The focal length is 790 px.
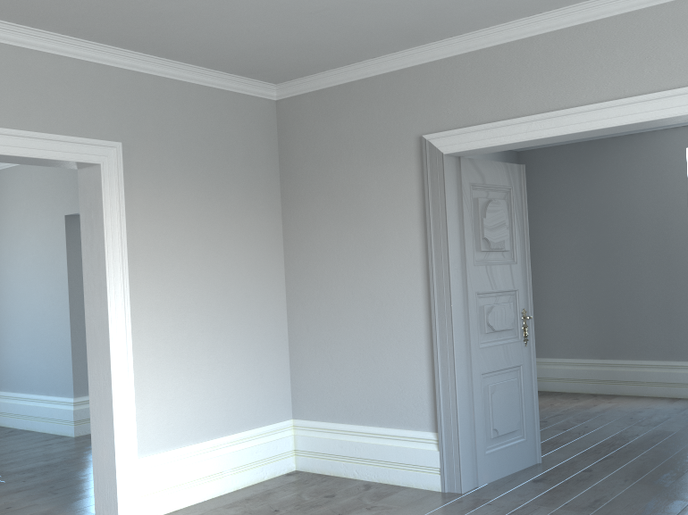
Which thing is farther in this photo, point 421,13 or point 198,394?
point 198,394

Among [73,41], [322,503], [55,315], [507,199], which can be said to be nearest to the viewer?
[73,41]

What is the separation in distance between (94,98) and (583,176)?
5639 mm

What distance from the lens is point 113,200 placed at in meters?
4.49

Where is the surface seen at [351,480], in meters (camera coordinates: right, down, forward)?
(0.05, 1.48, 5.24)

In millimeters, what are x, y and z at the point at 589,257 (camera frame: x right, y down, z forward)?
(2568, 2, 8471)

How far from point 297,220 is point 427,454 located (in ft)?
6.03

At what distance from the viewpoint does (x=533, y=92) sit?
14.9ft

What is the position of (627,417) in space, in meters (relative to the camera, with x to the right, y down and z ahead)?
(2.47, 1.40, 7.04)

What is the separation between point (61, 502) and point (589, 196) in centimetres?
602

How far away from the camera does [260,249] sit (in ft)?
18.0

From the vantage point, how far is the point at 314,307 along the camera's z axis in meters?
5.52

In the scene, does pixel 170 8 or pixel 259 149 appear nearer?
pixel 170 8

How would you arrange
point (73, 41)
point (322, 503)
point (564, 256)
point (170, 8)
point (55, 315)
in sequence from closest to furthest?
point (170, 8)
point (73, 41)
point (322, 503)
point (55, 315)
point (564, 256)

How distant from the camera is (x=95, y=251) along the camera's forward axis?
4.49 m

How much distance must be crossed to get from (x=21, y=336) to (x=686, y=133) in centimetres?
685

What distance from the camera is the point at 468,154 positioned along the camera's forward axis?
4.96 meters

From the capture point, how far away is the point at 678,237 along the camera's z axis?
26.1 feet

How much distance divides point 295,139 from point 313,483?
2.37 metres

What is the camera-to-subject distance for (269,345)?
5507mm

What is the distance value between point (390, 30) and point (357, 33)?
0.62ft

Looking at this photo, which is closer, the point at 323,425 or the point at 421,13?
the point at 421,13

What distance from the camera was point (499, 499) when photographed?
4674 millimetres
